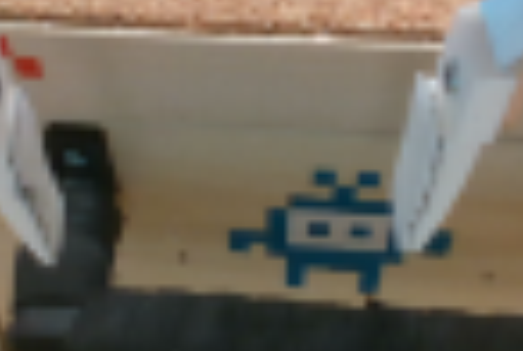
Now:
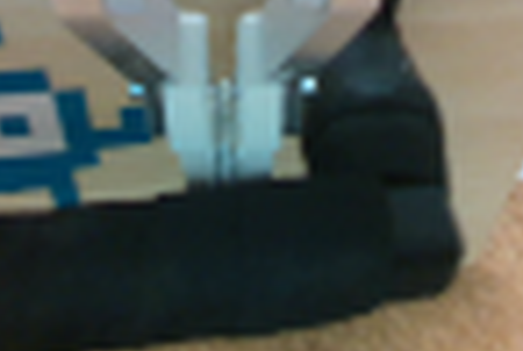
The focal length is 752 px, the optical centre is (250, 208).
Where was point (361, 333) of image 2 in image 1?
out of view
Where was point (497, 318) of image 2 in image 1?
out of view
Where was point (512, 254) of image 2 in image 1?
out of view
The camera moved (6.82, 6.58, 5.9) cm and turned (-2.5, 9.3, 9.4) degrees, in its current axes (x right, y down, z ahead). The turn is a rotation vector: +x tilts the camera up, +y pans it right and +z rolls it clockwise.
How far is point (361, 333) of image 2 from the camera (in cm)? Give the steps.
Match in image 1: out of view, so can't triangulate
Depth by eye ≈ 31.0 cm
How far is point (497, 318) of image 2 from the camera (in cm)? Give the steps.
Match in image 1: out of view, so can't triangulate
Depth by eye ≈ 31.6 cm
